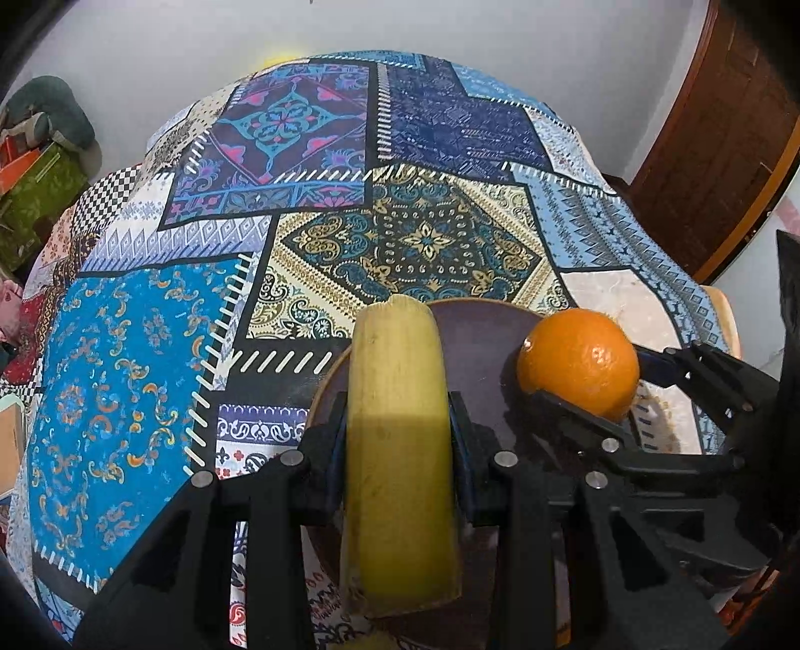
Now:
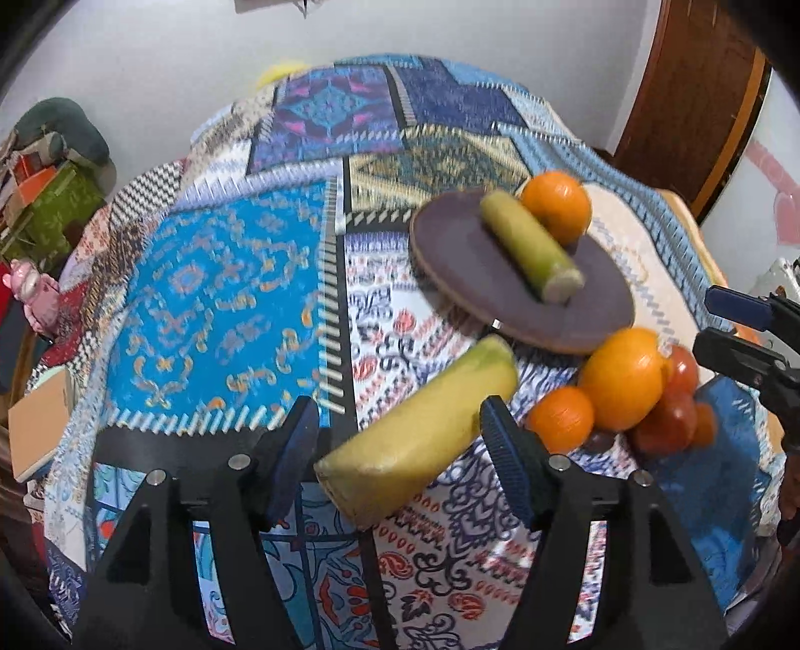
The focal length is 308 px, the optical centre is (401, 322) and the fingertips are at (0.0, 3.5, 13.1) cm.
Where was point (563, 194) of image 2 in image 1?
[599, 364]
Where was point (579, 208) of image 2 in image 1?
[622, 382]
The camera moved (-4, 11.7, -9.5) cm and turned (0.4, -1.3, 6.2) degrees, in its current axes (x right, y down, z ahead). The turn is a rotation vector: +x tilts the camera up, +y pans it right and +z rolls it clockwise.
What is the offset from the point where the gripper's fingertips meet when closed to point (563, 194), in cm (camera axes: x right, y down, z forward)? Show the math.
In image 1: (599, 364)
Lens distortion: too large to triangulate
Depth by eye ≈ 21.8 cm
Right of the camera ≈ 13.7 cm
Down from the camera ≈ -10.8 cm
Offset = (right, down, depth) - fingertips = (13.7, -10.8, 21.8) - (0.0, 3.5, 13.1) = (13.7, -14.3, 8.7) cm
Between the fingers? no
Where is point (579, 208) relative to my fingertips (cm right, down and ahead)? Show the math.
In image 1: (622, 382)
Lens distortion: too large to triangulate
Depth by eye ≈ 21.7 cm
Right of the camera ≈ 15.2 cm
Down from the camera ≈ -9.7 cm
Offset = (right, down, depth) - fingertips = (15.2, -9.7, 21.7) - (0.0, 3.5, 13.1) = (15.2, -13.2, 8.6) cm
Between the fingers? no
